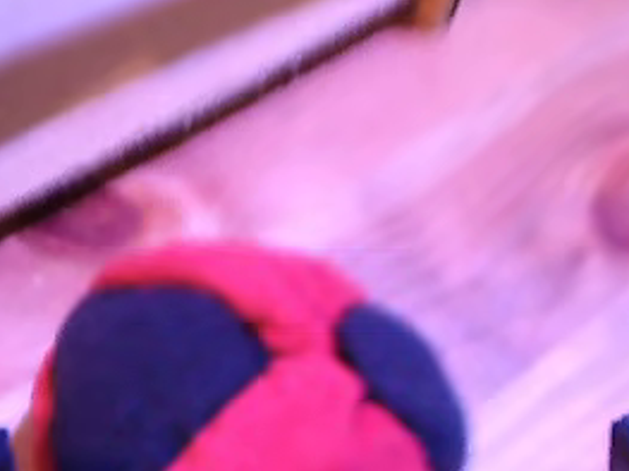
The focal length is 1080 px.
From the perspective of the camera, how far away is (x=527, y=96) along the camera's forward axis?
0.22m

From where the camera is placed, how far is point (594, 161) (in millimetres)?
214

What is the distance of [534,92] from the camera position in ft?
0.73

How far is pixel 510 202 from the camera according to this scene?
20.5 cm

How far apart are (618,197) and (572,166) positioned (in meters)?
0.01

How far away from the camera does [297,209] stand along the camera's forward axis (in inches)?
7.75

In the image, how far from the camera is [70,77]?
192 millimetres

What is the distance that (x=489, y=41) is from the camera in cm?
22.8

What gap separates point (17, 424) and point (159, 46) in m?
0.07

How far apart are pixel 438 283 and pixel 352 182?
2.6 centimetres

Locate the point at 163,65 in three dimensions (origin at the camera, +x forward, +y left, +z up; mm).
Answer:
(201, 28, 32)

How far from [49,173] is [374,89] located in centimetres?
6.7

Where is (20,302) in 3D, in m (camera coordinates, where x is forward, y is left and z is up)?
(0.178, 0.049, -0.011)

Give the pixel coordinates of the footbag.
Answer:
(240, 436)

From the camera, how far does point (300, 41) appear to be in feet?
0.70
